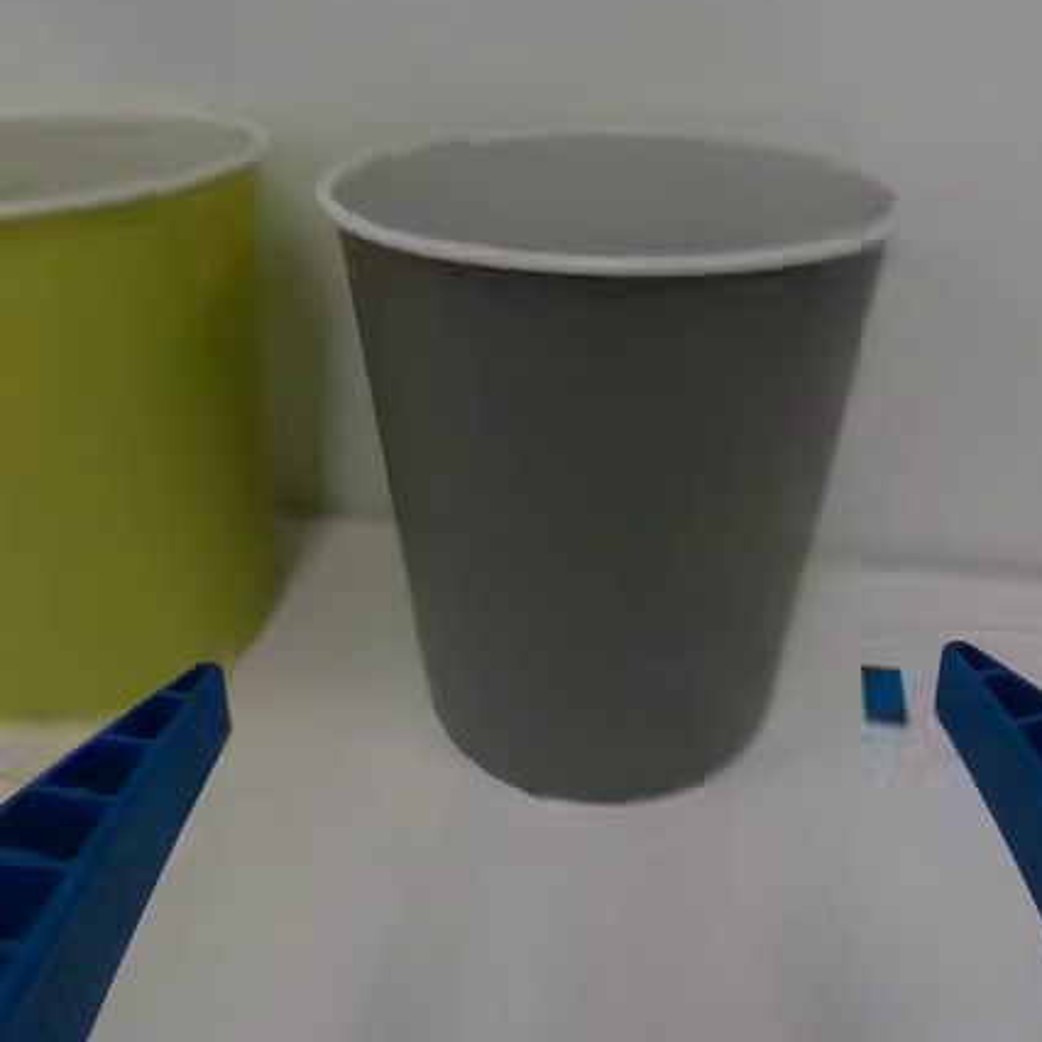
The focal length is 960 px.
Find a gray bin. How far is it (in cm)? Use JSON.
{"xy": [610, 436], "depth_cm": 29.4}
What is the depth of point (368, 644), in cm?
46.6
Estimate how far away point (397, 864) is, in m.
0.36
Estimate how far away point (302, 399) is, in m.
0.53
